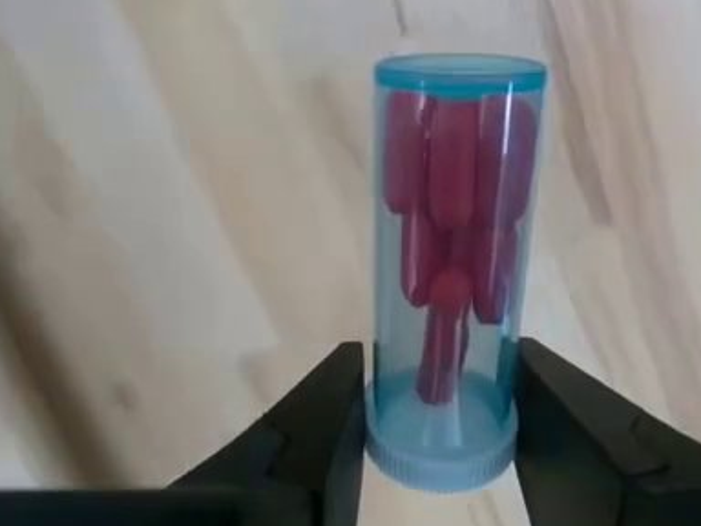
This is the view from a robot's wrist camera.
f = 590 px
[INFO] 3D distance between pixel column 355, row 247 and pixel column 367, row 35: 3 in
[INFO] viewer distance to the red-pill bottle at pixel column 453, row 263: 3 in
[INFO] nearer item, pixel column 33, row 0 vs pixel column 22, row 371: pixel column 33, row 0
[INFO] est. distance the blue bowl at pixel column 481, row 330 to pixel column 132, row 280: no blue bowl visible
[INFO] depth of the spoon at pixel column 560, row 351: not in this picture
